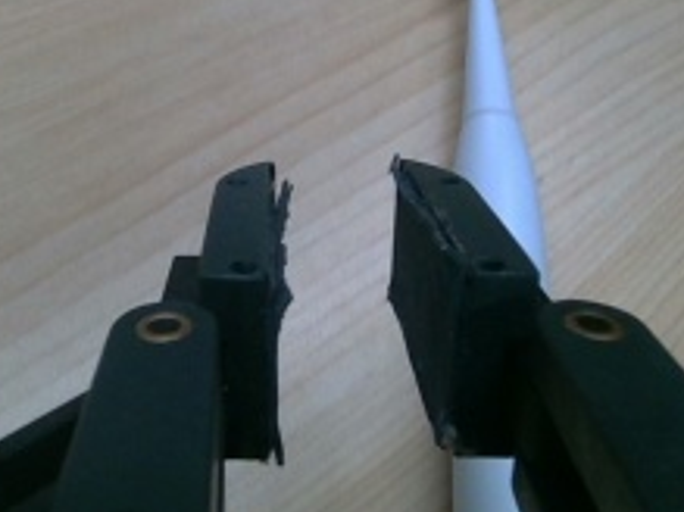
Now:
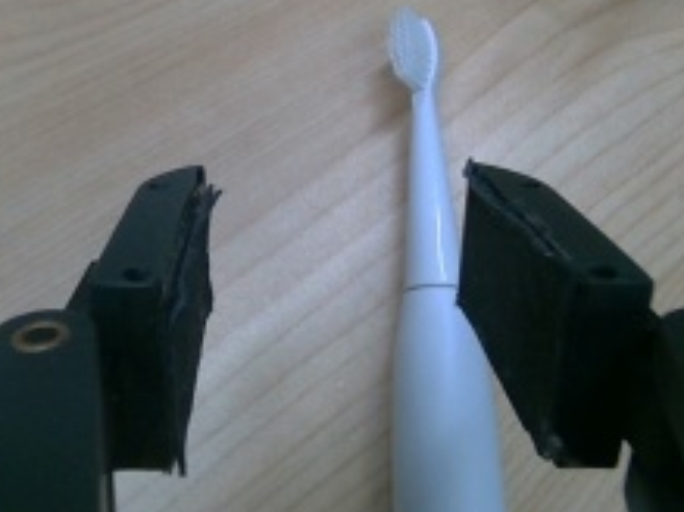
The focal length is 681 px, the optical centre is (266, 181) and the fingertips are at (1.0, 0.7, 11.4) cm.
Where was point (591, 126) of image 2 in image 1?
[622, 24]
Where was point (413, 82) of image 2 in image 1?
out of view
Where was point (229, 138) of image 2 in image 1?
[309, 10]
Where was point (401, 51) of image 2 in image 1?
out of view
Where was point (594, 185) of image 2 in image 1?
[623, 69]
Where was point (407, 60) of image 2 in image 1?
out of view
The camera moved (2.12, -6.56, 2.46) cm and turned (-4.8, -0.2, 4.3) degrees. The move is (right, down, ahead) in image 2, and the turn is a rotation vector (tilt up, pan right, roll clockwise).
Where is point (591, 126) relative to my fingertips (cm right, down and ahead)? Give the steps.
In image 1: (622, 24)
Lens distortion: small
Corrected for the turn = (622, 24) rotated by (4.8, 0.2, -4.3) degrees = (619, -65)
Disparity in y = -65 - 126 = -191 px
Pixels from centre = -65 - 181 = -246 px
Depth = (focal length * move down - pixels from centre * move ahead) / disparity = (681 * (-6.56) - (-246) * 2.46) / (-191) = (-4467.36 - (-605.16)) / (-191) = -3862.2 / (-191) = 20.2 cm
Right of the camera = (x - centre x) * depth / focal length = (591 - 266) * 20.2 / 681 = 9.6 cm
Down from the camera = (y - centre y) * depth / focal length = (126 - 181) * 20.2 / 681 = -1.6 cm
From the fingertips = (right, down, depth) - fingertips = (9.6, -1.6, 20.2) - (1.0, 0.7, 11.4) = (8.6, -2.3, 8.8) cm
Between the fingers? no
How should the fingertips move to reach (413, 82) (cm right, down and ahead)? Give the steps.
In image 1: out of view, so can't triangulate
Depth by eye: about 19.2 cm
Right of the camera = (x - centre x) * depth / focal length = (413 - 266) * 19.2 / 681 = 4.1 cm
Down from the camera = (y - centre y) * depth / focal length = (82 - 181) * 19.2 / 681 = -2.8 cm
From the fingertips = (right, down, depth) - fingertips = (4.1, -2.8, 19.2) - (1.0, 0.7, 11.4) = (3.1, -3.5, 7.8) cm
Between the fingers? no
